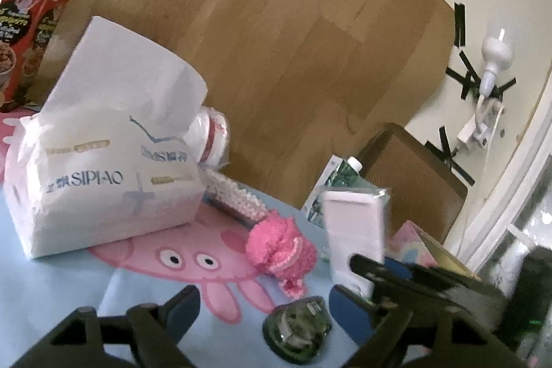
**Question:** Is the pink fluffy cloth seen at (x=277, y=248) narrow enough to fit between gripper fingers opened all the way to 0.02 m?
**Answer:** No.

**Question:** Thinking about the white tissue pack, would the pink fluffy cloth seen at (x=277, y=248) need to go farther away from the camera or closer to the camera to end up in the same spot?
**Answer:** closer

**Question:** Imagine someone sliding the pink fluffy cloth seen at (x=277, y=248) over to the white tissue pack. Right or left, in the image?
**Answer:** left

**Question:** From what you can see on screen, is the pink fluffy cloth seen at (x=277, y=248) up or down from the white tissue pack?
**Answer:** down

